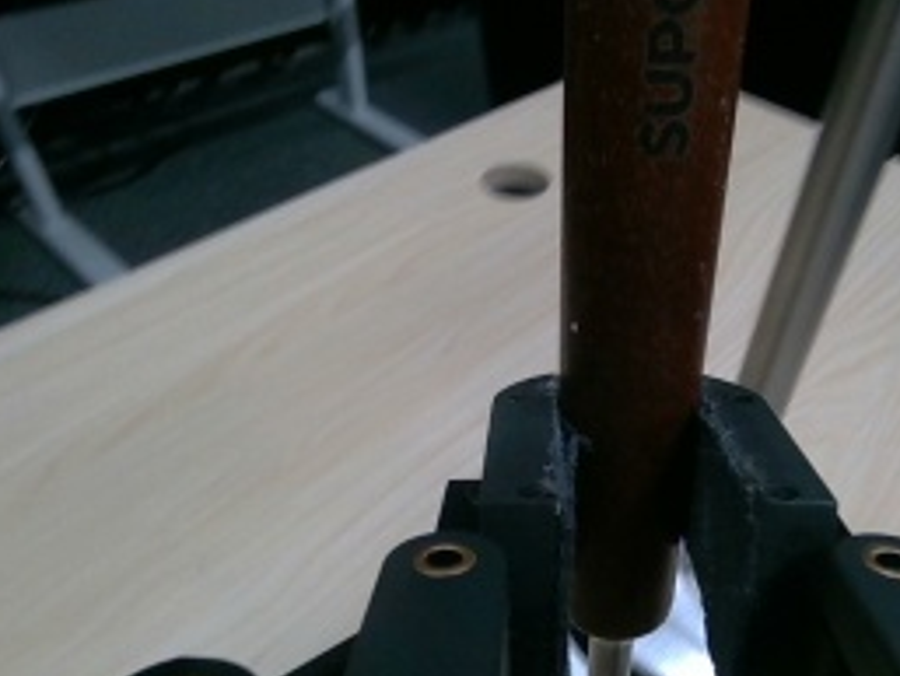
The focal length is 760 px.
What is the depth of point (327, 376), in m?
0.403
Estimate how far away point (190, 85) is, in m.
2.041
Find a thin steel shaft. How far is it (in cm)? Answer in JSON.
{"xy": [611, 653], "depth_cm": 12.3}
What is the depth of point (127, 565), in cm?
32.0
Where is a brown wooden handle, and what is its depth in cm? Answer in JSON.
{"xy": [656, 22], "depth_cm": 7.1}
